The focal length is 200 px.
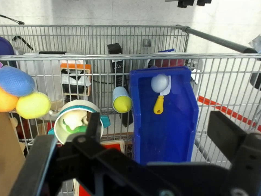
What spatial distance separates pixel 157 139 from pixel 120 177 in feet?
1.781

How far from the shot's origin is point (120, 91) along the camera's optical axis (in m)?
0.505

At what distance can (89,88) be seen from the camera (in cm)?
92.4

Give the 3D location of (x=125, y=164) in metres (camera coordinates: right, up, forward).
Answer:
(-0.002, -0.029, 0.087)

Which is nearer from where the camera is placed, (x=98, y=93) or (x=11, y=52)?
(x=11, y=52)

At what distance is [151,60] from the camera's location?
1.849ft

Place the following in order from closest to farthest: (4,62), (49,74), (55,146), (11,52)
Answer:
(55,146) < (4,62) < (11,52) < (49,74)

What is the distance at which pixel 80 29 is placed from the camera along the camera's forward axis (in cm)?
106.3

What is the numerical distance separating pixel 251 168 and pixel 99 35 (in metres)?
1.091

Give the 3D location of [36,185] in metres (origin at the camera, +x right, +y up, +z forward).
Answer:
(-0.038, -0.036, 0.079)

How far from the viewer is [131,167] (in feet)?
0.281

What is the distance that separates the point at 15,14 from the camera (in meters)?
1.023

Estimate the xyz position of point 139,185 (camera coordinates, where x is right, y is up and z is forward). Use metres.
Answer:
(0.003, -0.032, 0.073)

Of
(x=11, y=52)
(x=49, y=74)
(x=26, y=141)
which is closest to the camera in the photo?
(x=26, y=141)

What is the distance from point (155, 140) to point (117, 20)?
30.79 inches

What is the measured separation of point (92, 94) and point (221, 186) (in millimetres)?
1029

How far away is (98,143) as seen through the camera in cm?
11.1

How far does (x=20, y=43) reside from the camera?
1.074 m

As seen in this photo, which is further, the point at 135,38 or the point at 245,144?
the point at 135,38

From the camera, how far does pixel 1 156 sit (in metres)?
0.500

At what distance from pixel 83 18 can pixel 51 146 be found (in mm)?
1114

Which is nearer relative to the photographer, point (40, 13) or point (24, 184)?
point (24, 184)

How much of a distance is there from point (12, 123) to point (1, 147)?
67mm
